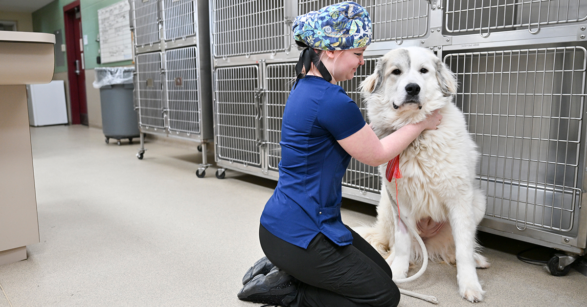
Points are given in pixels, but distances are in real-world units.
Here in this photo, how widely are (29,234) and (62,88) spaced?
8.72 metres

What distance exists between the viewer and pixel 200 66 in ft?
12.8

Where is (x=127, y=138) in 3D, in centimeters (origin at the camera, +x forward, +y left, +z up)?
(609, 251, 23)

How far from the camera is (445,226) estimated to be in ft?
6.23

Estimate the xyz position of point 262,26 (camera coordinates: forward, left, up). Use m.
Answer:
(3.26, 0.25, 1.03)

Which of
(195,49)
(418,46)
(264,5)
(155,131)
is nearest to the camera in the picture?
(418,46)

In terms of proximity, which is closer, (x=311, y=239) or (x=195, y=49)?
(x=311, y=239)

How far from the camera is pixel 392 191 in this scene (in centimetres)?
181

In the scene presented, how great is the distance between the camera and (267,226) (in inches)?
56.3

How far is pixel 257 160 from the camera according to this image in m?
3.47

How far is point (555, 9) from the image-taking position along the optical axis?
2098 mm

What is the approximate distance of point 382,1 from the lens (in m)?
2.49

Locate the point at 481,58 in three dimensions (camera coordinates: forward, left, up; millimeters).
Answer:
(2363, -1101, 558)

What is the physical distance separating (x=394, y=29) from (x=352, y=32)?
135cm

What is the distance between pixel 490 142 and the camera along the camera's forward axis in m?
2.12

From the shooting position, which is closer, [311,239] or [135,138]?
[311,239]

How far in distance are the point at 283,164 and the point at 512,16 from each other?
146 cm

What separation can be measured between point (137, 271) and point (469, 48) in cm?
197

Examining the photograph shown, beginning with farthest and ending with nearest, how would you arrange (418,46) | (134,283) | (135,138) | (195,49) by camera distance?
(135,138) → (195,49) → (418,46) → (134,283)

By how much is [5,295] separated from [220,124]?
7.73ft

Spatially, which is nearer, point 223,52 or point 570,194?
point 570,194

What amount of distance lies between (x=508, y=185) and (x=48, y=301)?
7.35 ft

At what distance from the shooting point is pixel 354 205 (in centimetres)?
302
